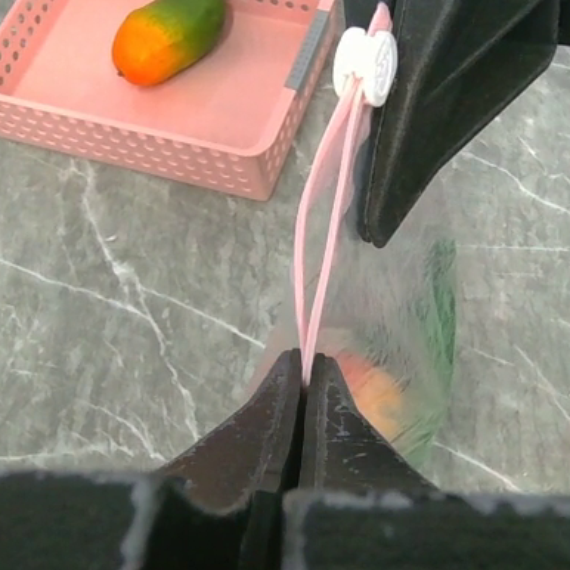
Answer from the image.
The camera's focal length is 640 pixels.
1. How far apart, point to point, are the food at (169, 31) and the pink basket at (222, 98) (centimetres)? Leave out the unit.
6.9
